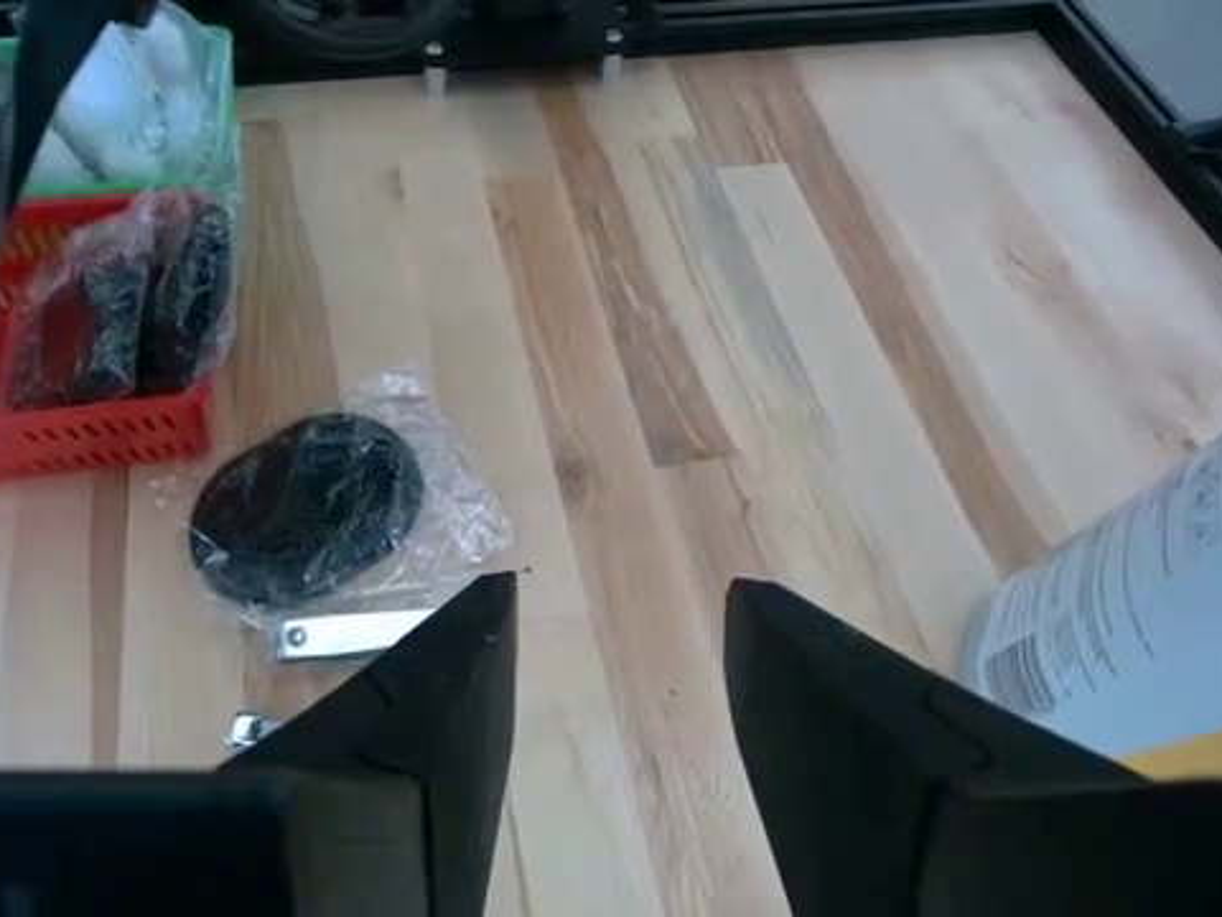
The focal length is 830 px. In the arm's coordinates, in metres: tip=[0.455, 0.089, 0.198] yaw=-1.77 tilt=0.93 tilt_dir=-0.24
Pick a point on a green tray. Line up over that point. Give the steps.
Green tray: pixel (110, 103)
Spot straight below the gripper: (543, 841)
Offset right in the picture ≈ -0.203 m
Offset up in the picture ≈ 0.295 m
Picture right, in the arm's axes = (cos(yaw), sin(yaw)) = (cos(-1.77), sin(-1.77)) = (-0.198, -0.980)
Picture up, in the arm's axes = (-sin(yaw), cos(yaw)) = (0.980, -0.198)
Move = offset right × picture right + offset up × picture up = -0.203 × (-0.198, -0.980) + 0.295 × (0.980, -0.198) = (0.329, 0.141) m
Target = tip + move = (0.455, 0.089) + (0.329, 0.141) = (0.784, 0.230) m
Distance to move = √(0.329² + 0.141²) = 0.358 m
Lined up already (within 0.02 m)? 0.358 ≥ 0.02, so no
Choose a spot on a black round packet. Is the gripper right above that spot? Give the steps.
Black round packet: pixel (314, 510)
Spot straight below the gripper: (543, 841)
Offset right in the picture ≈ -0.095 m
Offset up in the picture ≈ 0.122 m
Picture right, in the arm's axes = (cos(yaw), sin(yaw)) = (cos(-1.77), sin(-1.77)) = (-0.198, -0.980)
Picture up, in the arm's axes = (-sin(yaw), cos(yaw)) = (0.980, -0.198)
Move = offset right × picture right + offset up × picture up = -0.095 × (-0.198, -0.980) + 0.122 × (0.980, -0.198) = (0.138, 0.069) m
Target = tip + move = (0.455, 0.089) + (0.138, 0.069) = (0.593, 0.158) m
Distance to move = √(0.138² + 0.069²) = 0.154 m
Lined up (within 0.02 m)? 0.154 ≥ 0.02, so no
